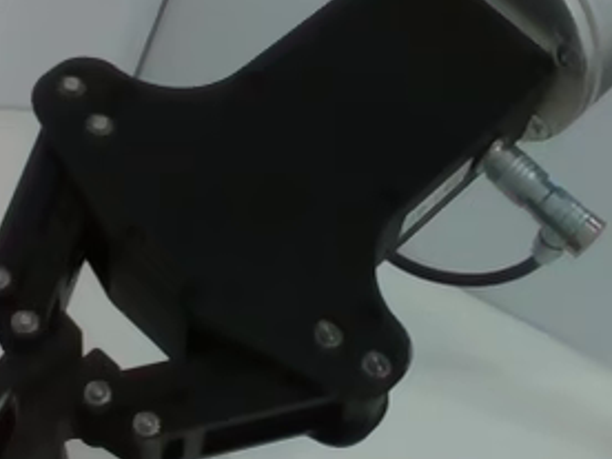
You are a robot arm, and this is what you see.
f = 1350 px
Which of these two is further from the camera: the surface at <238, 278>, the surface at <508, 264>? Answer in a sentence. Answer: In terms of distance to the camera, between the surface at <238, 278> and the surface at <508, 264> the larger belongs to the surface at <508, 264>.
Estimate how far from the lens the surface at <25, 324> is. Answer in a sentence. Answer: The surface at <25, 324> lies at roughly 0.245 m from the camera.
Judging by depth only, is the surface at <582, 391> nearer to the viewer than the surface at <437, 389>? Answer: No
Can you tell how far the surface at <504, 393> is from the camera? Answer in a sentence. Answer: In camera coordinates, the surface at <504, 393> has a depth of 0.698 m.
